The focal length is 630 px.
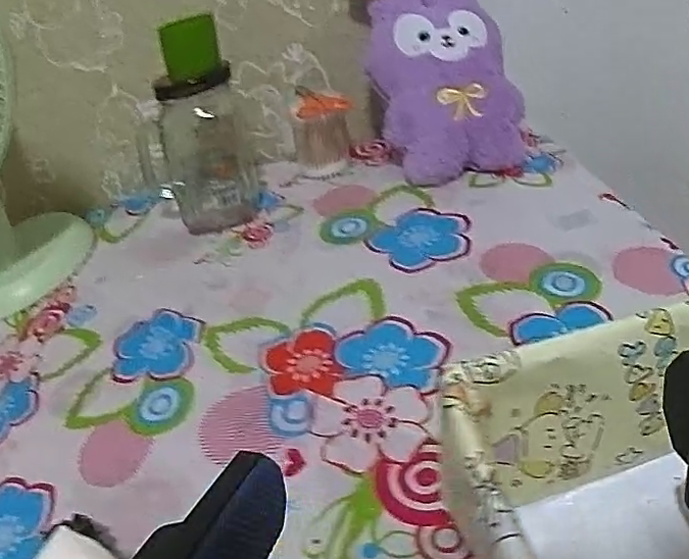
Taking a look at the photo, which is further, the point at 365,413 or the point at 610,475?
the point at 365,413

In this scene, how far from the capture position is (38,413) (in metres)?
0.409

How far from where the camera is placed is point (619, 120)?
73.6 cm

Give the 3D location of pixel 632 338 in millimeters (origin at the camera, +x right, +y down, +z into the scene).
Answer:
(110, 23, 223)

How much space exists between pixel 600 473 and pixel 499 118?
0.389 meters

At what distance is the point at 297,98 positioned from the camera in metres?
0.670

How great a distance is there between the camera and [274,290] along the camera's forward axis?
0.477 meters

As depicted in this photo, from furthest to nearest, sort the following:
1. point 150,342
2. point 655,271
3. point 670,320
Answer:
point 150,342 → point 655,271 → point 670,320

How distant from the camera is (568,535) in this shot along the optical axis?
24.6 cm

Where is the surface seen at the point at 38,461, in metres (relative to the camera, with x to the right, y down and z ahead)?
(-0.210, 0.114, 0.368)

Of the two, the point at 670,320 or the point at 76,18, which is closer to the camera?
the point at 670,320

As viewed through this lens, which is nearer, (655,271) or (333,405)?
(333,405)

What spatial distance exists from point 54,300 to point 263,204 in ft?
0.726

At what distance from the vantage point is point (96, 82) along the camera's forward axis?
0.623 m

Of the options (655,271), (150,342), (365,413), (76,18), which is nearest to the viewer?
(365,413)

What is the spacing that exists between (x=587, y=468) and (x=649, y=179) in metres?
0.661

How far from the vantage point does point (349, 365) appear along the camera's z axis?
0.389 m

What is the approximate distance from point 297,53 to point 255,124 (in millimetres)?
90

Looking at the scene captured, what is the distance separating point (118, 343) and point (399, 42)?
36.5cm

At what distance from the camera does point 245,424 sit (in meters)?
0.363

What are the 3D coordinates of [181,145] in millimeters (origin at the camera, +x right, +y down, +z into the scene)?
(-146, -113, 527)

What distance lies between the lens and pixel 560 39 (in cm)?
67.0

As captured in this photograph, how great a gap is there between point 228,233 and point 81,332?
163 mm
